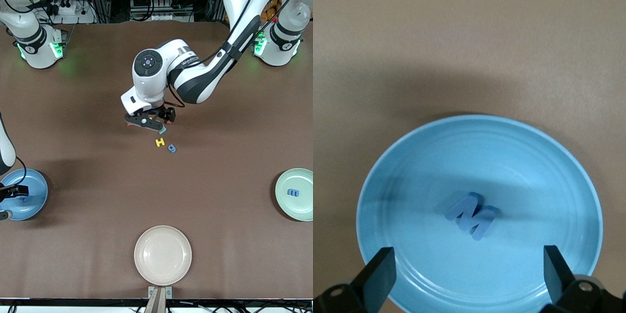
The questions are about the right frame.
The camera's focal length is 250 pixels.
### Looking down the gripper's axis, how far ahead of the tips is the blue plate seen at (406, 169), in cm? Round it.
Approximately 5 centimeters.

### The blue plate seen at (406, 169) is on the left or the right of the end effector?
Left.

